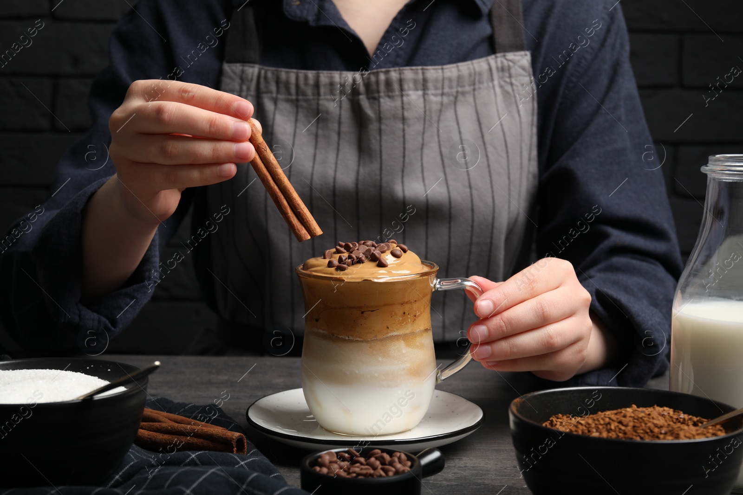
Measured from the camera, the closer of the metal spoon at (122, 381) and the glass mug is the metal spoon.
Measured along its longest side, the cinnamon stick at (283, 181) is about 9 centimetres.
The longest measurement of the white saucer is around 15 centimetres.
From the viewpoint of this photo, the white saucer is 63 centimetres away.
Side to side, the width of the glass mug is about 10 centimetres.
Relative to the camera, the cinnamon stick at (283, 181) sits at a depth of 70 centimetres.
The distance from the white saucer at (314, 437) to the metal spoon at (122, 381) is 13 centimetres.
